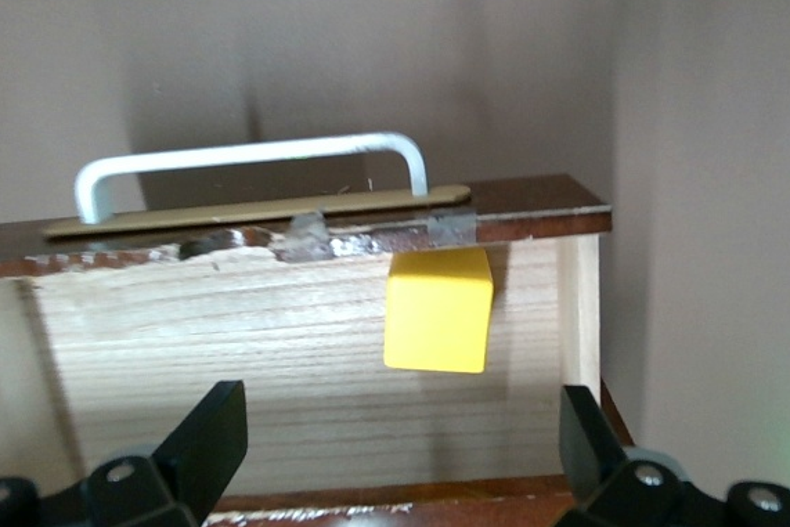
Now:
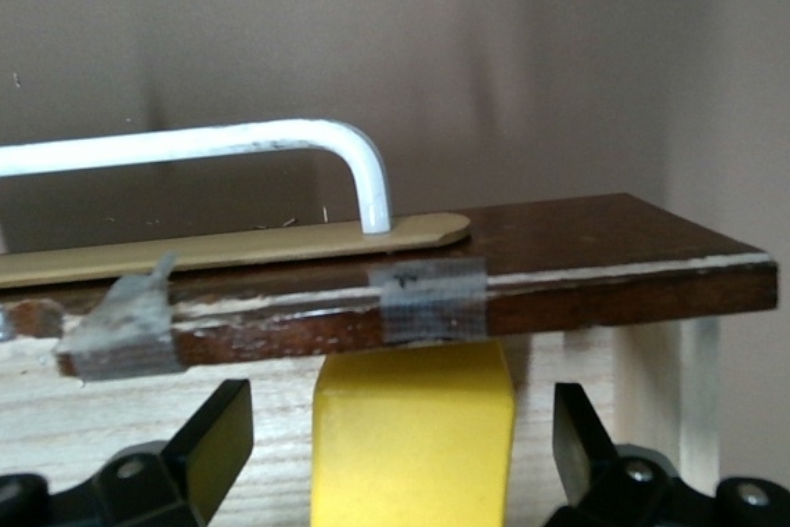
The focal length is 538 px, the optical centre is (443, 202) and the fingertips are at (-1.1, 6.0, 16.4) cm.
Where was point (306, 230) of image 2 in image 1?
[380, 194]
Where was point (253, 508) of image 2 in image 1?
[338, 362]
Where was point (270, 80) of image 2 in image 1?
[332, 88]
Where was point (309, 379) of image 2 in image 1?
[374, 283]
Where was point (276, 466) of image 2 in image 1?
[352, 337]
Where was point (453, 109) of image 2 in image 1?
[461, 110]
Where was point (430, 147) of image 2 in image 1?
[446, 136]
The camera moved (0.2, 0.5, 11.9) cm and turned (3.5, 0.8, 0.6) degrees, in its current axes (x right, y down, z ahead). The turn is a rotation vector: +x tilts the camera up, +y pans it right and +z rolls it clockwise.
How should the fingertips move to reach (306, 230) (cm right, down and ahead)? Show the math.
In image 1: (380, 194)
Lens distortion: small
Corrected for the turn = (380, 194) rotated by (-3.5, -0.8, -0.6) degrees = (372, 228)
Shift in x = 372 − 306 = 66 px
Pixels from centre = 372 − 443 = -71 px
Depth = (focal length × move right − pixels from centre × move ahead) / shift = (538 × 0.2 − (-71) × 11.9) / 66 = (107.6 − (-844.9)) / 66 = 952.5 / 66 = 14.4 cm
Right of the camera = (x − centre x) × depth / focal length = (306 − 443) × 14.4 / 538 = -3.7 cm
Down from the camera = (y − centre y) × depth / focal length = (230 − 202) × 14.4 / 538 = 0.7 cm
From the fingertips = (right, down, depth) − fingertips = (-3.7, 0.7, 14.4) − (-1.1, 6.0, 16.4) = (-2.6, -5.3, -2.0) cm
Would the fingertips close on that exact spot? no
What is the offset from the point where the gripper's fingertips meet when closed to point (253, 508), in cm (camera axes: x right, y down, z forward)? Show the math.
In image 1: (338, 362)
Lens distortion: small
Corrected for the turn = (338, 362) rotated by (-3.5, -0.8, -0.6) degrees = (330, 400)
Shift in y = 400 − 508 = -108 px
Pixels from centre = 400 − 202 = 198 px
Depth = (focal length × move down − pixels from centre × move ahead) / shift = (538 × 0.5 − 198 × 11.9) / (-108) = (269 − 2356.2) / (-108) = -2087.2 / (-108) = 19.3 cm
Right of the camera ≈ -6.9 cm
Down from the camera ≈ 11.1 cm
From the fingertips = (right, down, depth) − fingertips = (-6.9, 11.1, 19.3) − (-1.1, 6.0, 16.4) = (-5.8, 5.1, 2.9) cm
Would the fingertips close on that exact spot? no
